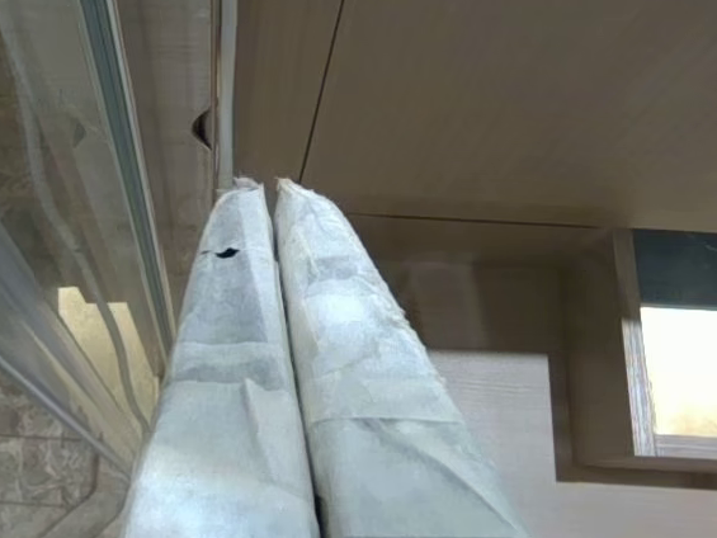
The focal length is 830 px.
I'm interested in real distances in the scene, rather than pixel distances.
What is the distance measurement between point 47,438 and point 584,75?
68.9cm

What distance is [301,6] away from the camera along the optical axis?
1.220 ft

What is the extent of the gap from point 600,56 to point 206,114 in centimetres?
19.3

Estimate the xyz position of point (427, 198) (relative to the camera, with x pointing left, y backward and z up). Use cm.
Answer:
(-4.5, -60.7, 5.0)

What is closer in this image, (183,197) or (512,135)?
(183,197)

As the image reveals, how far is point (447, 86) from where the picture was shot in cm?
44.6

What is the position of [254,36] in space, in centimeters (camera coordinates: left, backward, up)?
(5.1, -39.2, 11.2)

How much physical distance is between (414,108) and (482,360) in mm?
374

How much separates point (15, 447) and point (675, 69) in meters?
0.74

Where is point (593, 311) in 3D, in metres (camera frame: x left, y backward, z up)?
(-0.188, -0.734, -0.035)

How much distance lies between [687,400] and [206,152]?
0.61m

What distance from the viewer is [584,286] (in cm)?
75.0

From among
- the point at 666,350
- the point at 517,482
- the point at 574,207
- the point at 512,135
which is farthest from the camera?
the point at 666,350

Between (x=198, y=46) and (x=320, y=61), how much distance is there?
10.1cm

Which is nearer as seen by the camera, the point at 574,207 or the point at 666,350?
the point at 574,207

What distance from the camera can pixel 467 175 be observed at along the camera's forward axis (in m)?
0.57

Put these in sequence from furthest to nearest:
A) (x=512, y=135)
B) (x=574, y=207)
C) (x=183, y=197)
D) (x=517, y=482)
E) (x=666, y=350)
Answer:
1. (x=666, y=350)
2. (x=517, y=482)
3. (x=574, y=207)
4. (x=512, y=135)
5. (x=183, y=197)

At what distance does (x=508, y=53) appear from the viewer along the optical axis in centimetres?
41.8

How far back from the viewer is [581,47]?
0.42 meters

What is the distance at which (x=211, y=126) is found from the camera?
15.33 inches

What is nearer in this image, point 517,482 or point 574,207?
point 574,207

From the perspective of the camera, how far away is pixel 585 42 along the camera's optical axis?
0.41 m

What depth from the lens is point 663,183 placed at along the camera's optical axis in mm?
580
